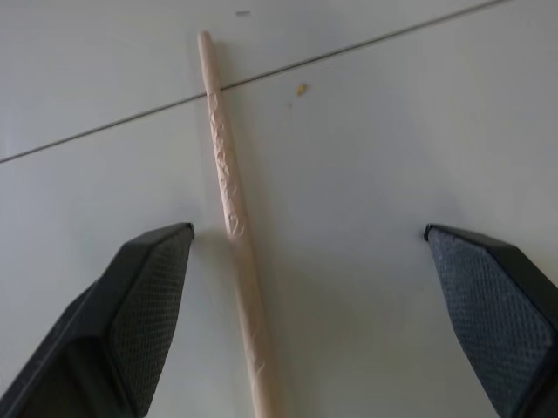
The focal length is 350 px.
the surface at (434,18) observed depth: 131 mm.
the surface at (493,378) observed depth: 69 mm.
the surface at (323,280) observed depth: 100 mm.
